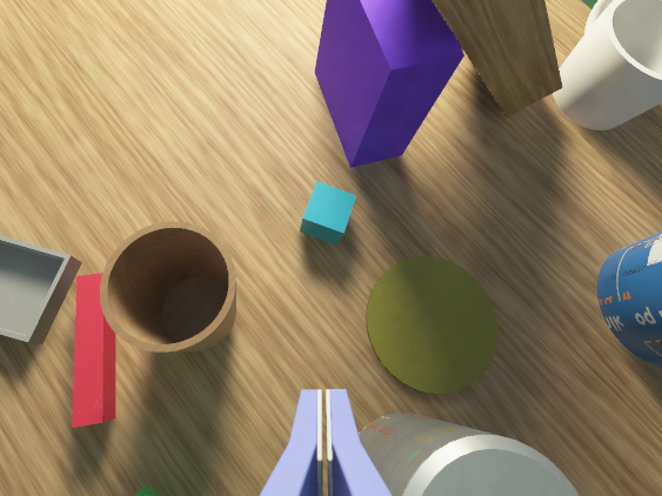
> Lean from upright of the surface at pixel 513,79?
0°
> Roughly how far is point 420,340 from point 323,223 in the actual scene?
94 mm
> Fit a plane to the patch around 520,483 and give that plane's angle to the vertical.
90°
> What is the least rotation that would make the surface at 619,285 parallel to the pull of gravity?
3°
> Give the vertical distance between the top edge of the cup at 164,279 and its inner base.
81 mm
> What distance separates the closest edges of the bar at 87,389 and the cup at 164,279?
24 mm
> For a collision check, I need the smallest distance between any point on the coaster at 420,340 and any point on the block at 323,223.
35 mm
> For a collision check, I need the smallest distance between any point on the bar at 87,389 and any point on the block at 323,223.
118 mm
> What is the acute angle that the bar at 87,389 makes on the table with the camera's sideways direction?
81°
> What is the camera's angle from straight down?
18°
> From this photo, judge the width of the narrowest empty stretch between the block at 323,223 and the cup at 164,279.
57 mm
